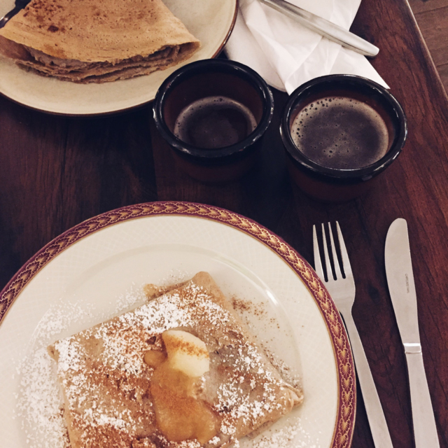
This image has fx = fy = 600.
Looking at the picture, what's the actual width of the mug rim at column 344, row 172 in metres?
0.09
Please work out how wide the pat of butter is. Measure in metres.
0.03
Before the grasp: does the dark brown mug at column 340, row 176 fit within a 0.04 meters grip aperture? Write 1 for yes and 0 for no.
0
How long is it, the pat of butter in metres?
0.04
